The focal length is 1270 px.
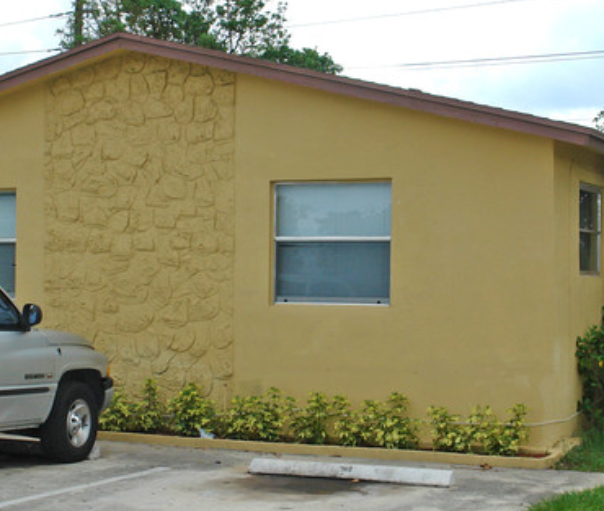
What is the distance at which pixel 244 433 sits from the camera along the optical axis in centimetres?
1356

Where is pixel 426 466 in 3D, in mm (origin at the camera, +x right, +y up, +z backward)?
(1208, -2041, -12335)

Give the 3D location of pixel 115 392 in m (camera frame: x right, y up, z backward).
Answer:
(-2.06, -1.51, -13.81)

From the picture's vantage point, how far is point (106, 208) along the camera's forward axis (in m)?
14.6

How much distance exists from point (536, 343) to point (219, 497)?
3787mm

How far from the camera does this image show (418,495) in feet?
35.6

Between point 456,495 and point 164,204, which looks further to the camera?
point 164,204

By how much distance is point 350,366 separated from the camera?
43.8ft

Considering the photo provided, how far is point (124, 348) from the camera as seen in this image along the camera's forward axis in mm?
14474

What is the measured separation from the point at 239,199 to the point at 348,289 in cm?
158

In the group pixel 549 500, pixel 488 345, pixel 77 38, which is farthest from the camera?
pixel 77 38

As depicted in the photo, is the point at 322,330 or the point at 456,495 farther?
the point at 322,330

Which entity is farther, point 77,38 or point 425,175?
point 77,38

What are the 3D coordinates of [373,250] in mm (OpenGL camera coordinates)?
(737, 45, -13502)

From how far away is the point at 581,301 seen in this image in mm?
13748

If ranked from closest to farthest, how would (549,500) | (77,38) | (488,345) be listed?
(549,500), (488,345), (77,38)

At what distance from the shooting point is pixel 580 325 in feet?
45.0

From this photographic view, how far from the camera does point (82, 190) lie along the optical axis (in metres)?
14.7

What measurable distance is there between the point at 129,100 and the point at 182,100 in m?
0.66

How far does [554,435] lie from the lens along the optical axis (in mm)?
12858

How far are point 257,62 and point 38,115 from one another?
2970mm

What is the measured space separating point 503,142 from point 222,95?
319 centimetres

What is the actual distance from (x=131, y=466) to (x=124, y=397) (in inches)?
85.9
